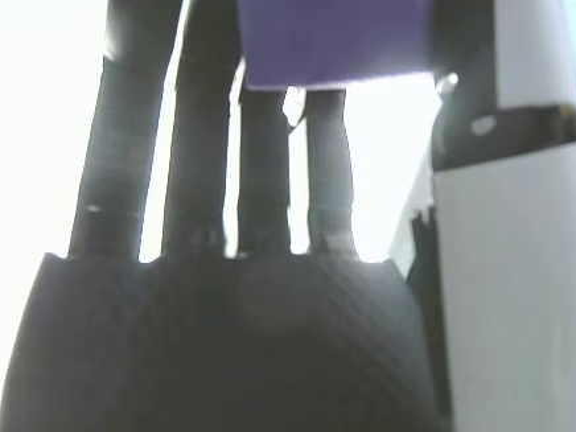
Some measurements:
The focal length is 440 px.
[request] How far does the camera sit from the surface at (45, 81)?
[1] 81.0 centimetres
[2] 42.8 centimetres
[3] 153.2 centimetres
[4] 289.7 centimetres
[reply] [2]
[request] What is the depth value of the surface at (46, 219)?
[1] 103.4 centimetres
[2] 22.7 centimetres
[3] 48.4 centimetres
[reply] [3]
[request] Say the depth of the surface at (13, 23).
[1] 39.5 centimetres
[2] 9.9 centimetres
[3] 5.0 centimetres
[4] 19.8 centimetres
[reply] [1]
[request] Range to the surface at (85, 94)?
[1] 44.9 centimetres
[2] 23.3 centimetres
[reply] [1]
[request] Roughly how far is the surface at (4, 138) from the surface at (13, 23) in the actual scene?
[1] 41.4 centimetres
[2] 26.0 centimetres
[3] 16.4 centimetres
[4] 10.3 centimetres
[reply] [4]
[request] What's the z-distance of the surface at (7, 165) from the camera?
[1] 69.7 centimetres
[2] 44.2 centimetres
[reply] [2]
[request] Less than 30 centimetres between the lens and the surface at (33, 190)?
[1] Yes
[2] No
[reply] [2]
